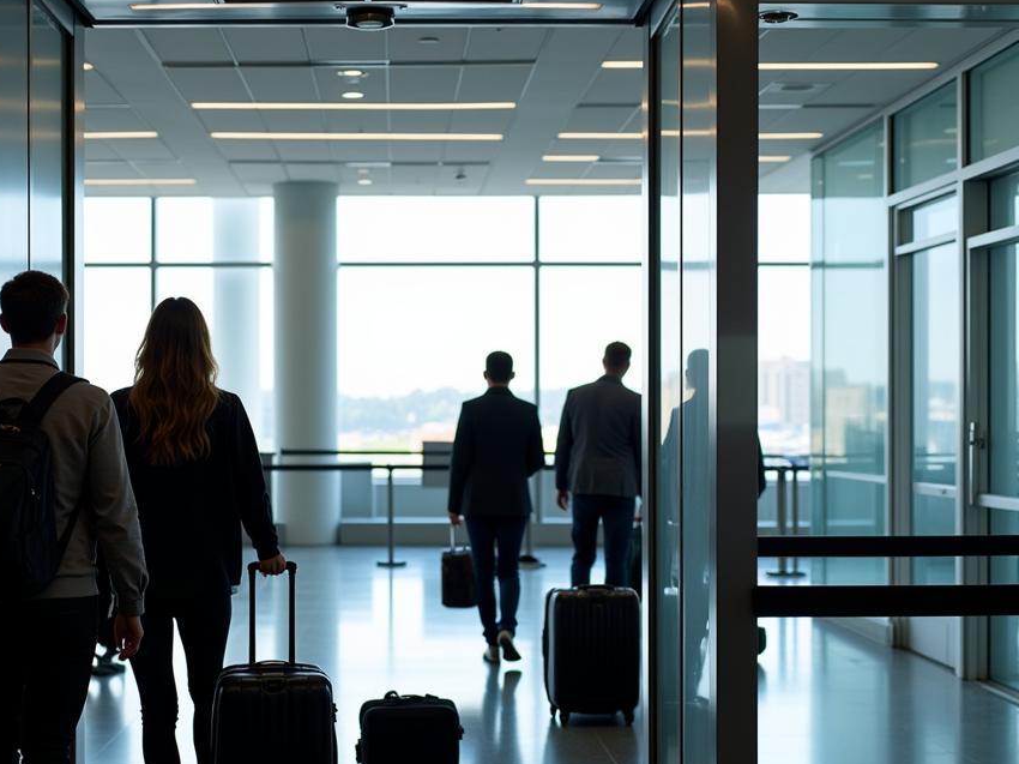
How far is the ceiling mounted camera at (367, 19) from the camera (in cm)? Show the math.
Opposite edges: (345, 17), (395, 17)
Real size ≈ 16.1 cm
Size in the image = 395 - 345 = 50 px
Focal length ≈ 1490 px
Distance from the camera = focal length * real size / size in the image = 1490 * 16.1 / 50 = 479.8 cm
